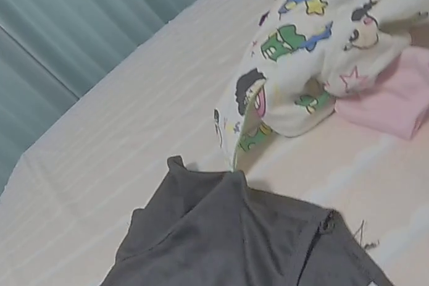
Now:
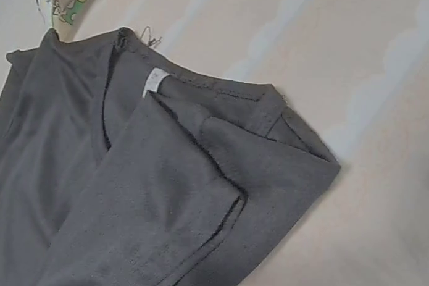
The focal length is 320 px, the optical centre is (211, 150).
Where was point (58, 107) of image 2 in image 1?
[229, 259]
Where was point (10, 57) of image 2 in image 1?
[169, 162]
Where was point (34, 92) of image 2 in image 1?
[202, 227]
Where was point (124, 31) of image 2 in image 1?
[333, 214]
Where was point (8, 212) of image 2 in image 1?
out of view
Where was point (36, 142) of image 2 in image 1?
out of view
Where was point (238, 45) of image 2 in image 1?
out of view
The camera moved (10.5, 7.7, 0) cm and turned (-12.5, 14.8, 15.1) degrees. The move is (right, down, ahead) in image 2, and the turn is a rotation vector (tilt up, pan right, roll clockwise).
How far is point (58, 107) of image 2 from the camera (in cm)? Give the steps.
Same point in image 1: (229, 259)
Lens distortion: too large to triangulate
Depth ~ 27.7 cm
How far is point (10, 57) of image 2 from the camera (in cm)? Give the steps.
Same point in image 1: (169, 162)
Lens distortion: too large to triangulate
Depth ~ 33.2 cm
